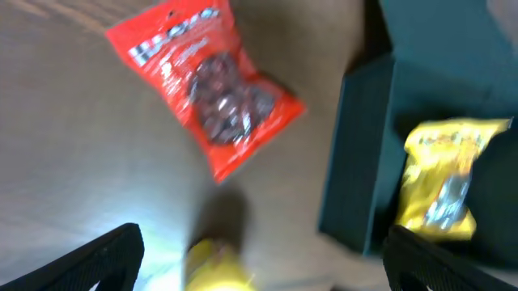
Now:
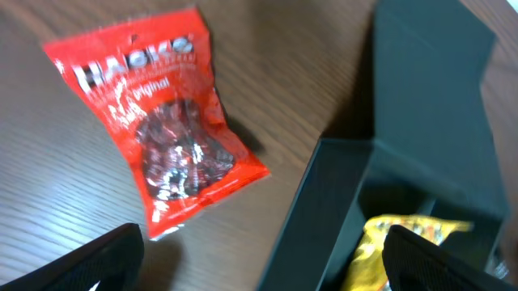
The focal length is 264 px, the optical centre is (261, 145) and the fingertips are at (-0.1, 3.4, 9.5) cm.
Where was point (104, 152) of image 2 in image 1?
[162, 119]
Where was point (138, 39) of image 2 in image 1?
[174, 15]
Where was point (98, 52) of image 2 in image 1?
[145, 31]
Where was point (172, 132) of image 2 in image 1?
[217, 85]
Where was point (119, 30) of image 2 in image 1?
[158, 10]
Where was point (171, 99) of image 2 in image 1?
[211, 55]
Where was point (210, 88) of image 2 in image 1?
[239, 46]
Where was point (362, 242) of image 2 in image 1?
[408, 164]
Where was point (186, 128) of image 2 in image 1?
[228, 79]
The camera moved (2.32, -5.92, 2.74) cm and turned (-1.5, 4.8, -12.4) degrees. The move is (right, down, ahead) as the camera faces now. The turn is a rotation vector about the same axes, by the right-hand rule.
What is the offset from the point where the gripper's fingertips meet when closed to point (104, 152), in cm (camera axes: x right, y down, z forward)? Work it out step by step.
Match in image 1: (162, 119)
Lens distortion: small
With the camera's turn undone = (162, 119) rotated by (1.5, -4.8, 12.4) degrees = (145, 87)
Parallax in y = 87 - 152 = -65 px
Pixels from centre = 87 - 145 = -58 px
Depth = (focal length × move down - pixels from centre × move ahead) / parallax = (264 × (-5.92) - (-58) × 2.74) / (-65) = (-1562.88 - (-158.92)) / (-65) = -1403.96 / (-65) = 21.6 cm
Right of the camera = (x - centre x) × depth / focal length = (104 - 261) × 21.6 / 264 = -12.8 cm
Down from the camera = (y - centre y) × depth / focal length = (152 - 145) × 21.6 / 264 = 0.6 cm
From the fingertips = (right, down, depth) - fingertips = (-12.8, 0.6, 21.6) - (-0.1, 3.4, 9.5) = (-12.7, -2.8, 12.1) cm
Is that point where the fingertips would close? no
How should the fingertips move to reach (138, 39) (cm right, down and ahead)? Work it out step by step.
Match in image 1: (174, 15)
Lens distortion: small
With the camera's turn undone = (174, 15) rotated by (1.5, -4.8, 12.4) degrees = (180, -16)
Parallax in y = -16 - 39 = -55 px
Pixels from centre = -16 - 145 = -161 px
Depth = (focal length × move down - pixels from centre × move ahead) / parallax = (264 × (-5.92) - (-161) × 2.74) / (-55) = (-1562.88 - (-441.14)) / (-55) = -1121.74 / (-55) = 20.4 cm
Right of the camera = (x - centre x) × depth / focal length = (138 - 261) × 20.4 / 264 = -9.5 cm
Down from the camera = (y - centre y) × depth / focal length = (39 - 145) × 20.4 / 264 = -8.2 cm
From the fingertips = (right, down, depth) - fingertips = (-9.5, -8.2, 20.4) - (-0.1, 3.4, 9.5) = (-9.4, -11.6, 10.9) cm
Is that point where the fingertips would close? no
